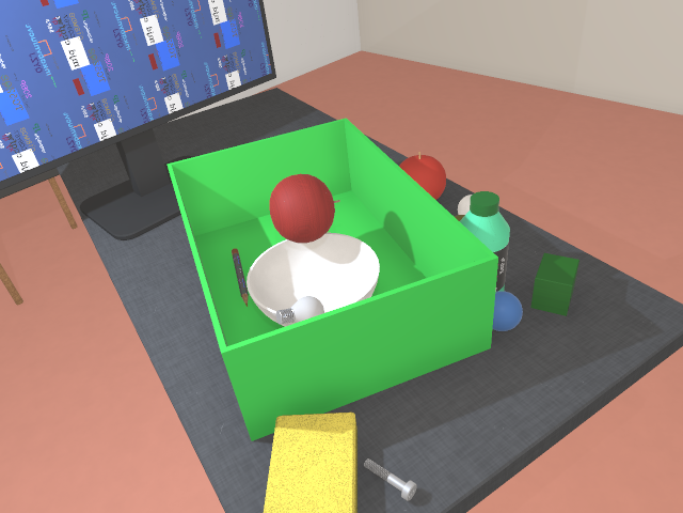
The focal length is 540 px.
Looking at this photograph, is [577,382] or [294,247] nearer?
[577,382]

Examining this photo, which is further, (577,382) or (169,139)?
(169,139)

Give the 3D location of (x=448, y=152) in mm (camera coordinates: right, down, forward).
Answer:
(556, -540, 2823)

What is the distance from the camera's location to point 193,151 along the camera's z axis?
3.417 feet

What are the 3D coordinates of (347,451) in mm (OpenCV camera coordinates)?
(5, 165, 462)

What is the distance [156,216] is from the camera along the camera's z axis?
84.1 centimetres

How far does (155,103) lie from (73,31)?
0.150m

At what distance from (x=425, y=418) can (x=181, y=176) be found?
17.98 inches

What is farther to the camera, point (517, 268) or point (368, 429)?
point (517, 268)

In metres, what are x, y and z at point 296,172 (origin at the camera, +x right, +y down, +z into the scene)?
(-0.067, -0.123, 0.802)

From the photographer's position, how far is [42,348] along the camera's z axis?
1953mm

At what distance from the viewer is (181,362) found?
0.601 metres

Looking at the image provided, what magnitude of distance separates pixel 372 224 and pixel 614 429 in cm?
110.0

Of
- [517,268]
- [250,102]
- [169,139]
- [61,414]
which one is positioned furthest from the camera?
[61,414]

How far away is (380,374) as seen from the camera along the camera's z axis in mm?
527

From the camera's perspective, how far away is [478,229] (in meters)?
0.573

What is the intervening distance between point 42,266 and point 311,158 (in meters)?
2.026

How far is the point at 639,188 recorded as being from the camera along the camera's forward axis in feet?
7.774

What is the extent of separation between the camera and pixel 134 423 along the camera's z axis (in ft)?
5.396

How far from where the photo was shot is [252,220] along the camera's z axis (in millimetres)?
815

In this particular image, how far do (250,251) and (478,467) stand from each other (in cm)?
41.9

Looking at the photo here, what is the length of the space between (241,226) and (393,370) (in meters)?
0.373

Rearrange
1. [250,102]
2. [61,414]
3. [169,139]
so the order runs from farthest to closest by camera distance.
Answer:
[61,414] → [250,102] → [169,139]
